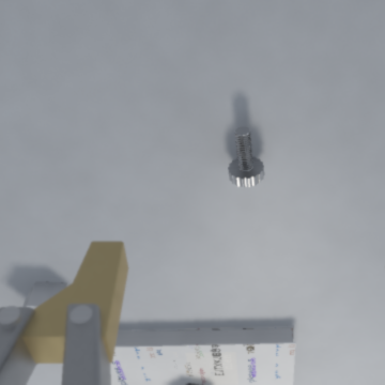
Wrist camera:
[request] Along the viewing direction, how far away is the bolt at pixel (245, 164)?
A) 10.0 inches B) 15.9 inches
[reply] A
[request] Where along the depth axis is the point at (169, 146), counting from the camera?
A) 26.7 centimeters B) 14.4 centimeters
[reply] A
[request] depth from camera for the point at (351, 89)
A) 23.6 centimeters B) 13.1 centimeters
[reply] A
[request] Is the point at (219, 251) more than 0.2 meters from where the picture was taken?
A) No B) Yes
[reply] B
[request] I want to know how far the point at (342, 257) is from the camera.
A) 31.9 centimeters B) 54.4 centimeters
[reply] A
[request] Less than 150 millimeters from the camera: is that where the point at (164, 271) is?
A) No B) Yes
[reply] A
